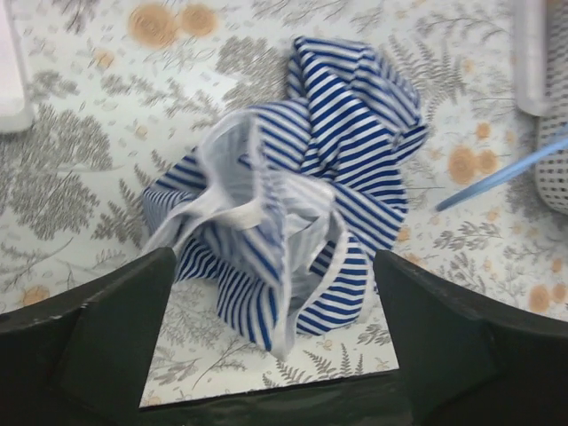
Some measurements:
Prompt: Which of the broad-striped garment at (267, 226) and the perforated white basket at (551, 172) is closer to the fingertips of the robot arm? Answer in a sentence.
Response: The broad-striped garment, it's closer.

